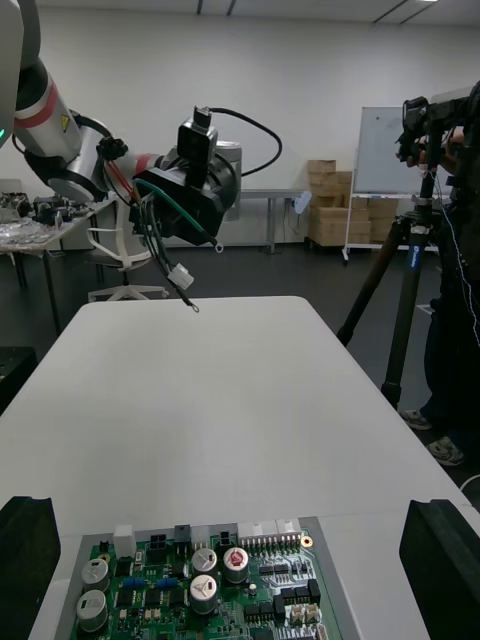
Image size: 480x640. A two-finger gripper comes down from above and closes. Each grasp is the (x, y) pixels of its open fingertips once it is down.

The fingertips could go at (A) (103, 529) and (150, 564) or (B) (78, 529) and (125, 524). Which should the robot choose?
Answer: A

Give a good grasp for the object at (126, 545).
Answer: [[118, 574], [133, 522]]

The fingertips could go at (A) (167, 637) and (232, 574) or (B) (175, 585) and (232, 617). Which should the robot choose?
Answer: B

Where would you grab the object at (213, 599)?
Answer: [[163, 587], [246, 614]]

